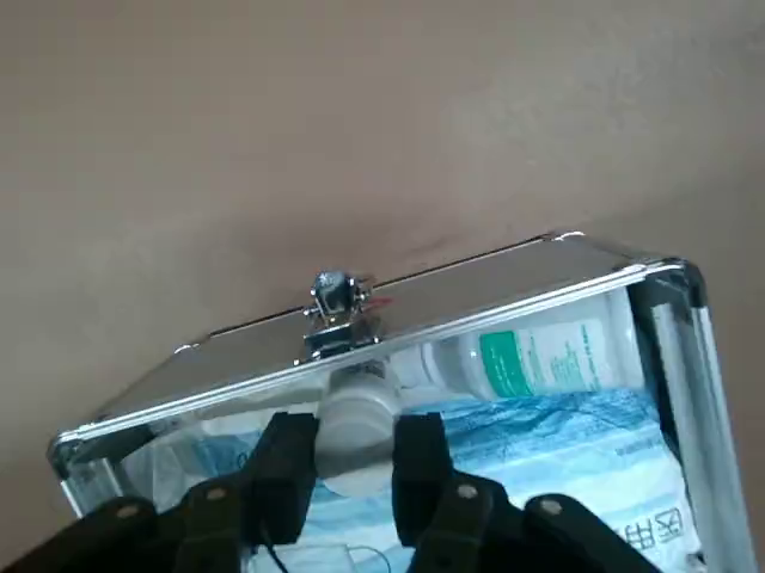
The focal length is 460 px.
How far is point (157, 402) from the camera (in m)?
0.182
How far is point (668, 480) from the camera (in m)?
0.175
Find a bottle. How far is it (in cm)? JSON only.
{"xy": [575, 346], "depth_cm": 16.8}
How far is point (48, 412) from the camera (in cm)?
31.5
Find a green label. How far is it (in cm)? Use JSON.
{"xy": [500, 355], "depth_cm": 17.5}
